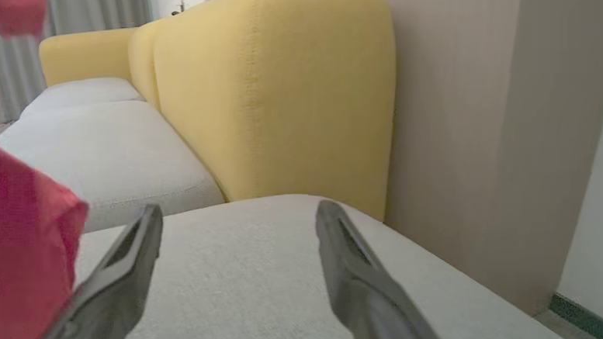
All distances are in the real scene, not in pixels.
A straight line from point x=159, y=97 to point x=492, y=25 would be 127.0 cm long.
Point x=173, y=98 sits 119.9 cm from the camera.
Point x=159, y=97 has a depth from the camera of 153.1 cm.
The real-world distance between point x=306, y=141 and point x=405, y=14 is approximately 29.4 cm.
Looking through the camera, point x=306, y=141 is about 67.4 cm away.
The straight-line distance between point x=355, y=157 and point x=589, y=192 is 42.5 cm.
